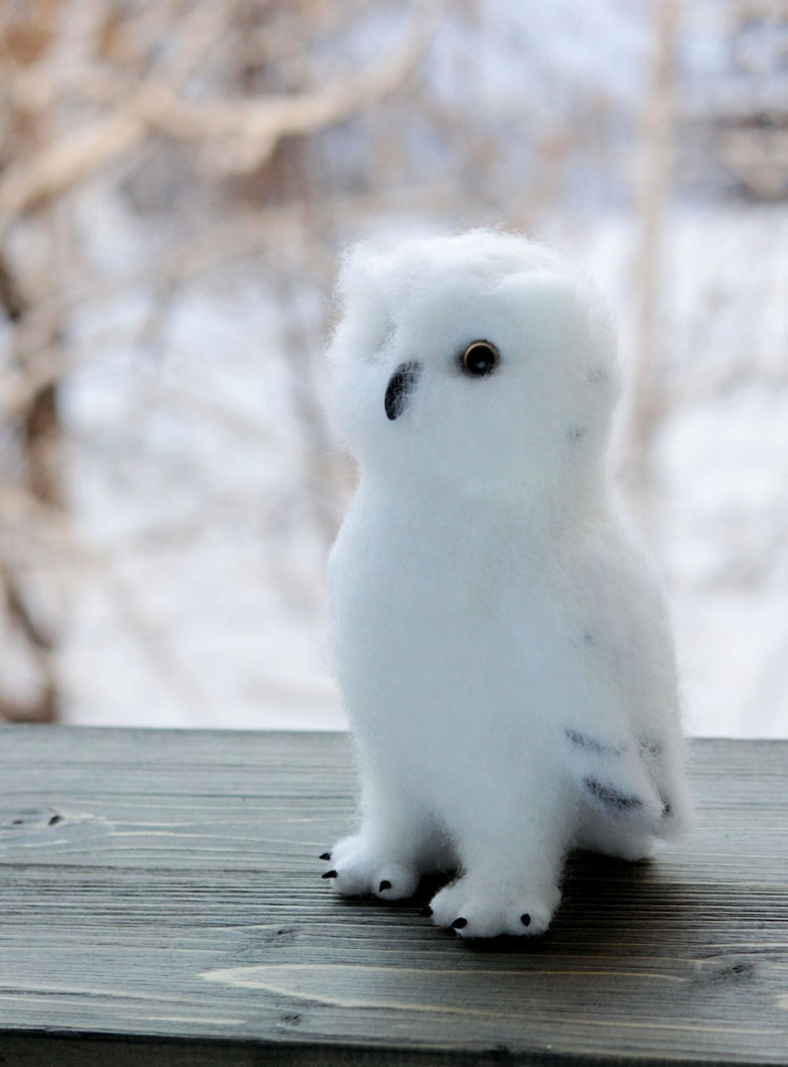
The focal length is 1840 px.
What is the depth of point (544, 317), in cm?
42.5
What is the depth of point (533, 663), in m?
0.426
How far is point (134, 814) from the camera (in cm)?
53.4
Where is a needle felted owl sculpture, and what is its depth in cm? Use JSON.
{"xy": [489, 588], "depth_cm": 43.2}
